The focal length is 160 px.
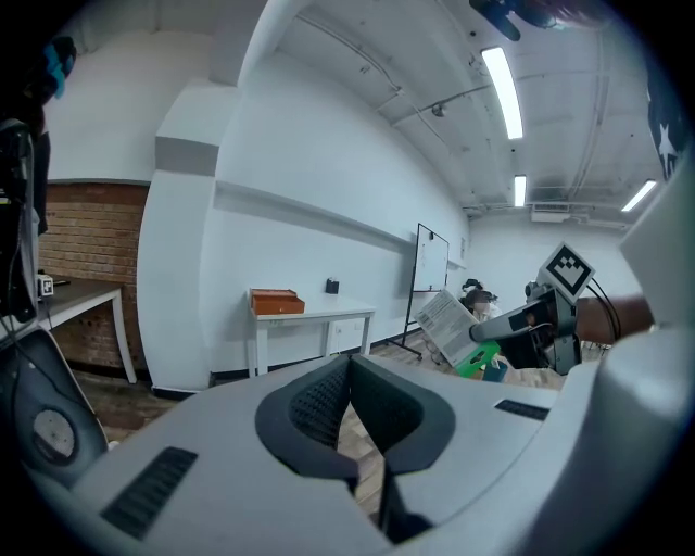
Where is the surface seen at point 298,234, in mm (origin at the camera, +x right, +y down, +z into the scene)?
(-467, -391, 1449)

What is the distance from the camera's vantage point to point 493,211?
161.92 inches

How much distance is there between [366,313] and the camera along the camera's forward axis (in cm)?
119.0

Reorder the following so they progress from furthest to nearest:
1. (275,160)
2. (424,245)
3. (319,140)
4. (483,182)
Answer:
1. (483,182)
2. (424,245)
3. (319,140)
4. (275,160)

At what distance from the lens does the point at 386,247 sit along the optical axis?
2233 millimetres

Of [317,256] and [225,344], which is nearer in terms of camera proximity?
[225,344]

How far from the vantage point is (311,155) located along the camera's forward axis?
50.60 inches

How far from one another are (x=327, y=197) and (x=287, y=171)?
0.425m

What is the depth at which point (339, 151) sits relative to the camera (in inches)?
57.84

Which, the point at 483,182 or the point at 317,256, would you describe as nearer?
the point at 317,256

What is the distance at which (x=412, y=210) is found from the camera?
2.370 m

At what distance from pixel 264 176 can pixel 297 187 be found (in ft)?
0.915

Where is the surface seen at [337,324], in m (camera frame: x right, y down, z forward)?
(-0.131, 0.545, 1.816)

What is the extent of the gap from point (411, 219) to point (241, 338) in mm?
2600

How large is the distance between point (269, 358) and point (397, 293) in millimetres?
1979

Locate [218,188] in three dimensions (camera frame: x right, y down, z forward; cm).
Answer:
(-99.2, -67.3, 97.0)

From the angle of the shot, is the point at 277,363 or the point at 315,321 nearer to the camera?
the point at 315,321

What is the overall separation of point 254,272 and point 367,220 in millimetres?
1261

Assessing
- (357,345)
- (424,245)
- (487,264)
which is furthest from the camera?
(487,264)

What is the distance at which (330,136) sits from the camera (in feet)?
4.532

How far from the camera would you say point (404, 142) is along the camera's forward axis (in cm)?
220.0

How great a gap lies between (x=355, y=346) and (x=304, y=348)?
0.730 m

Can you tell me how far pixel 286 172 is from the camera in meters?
1.163
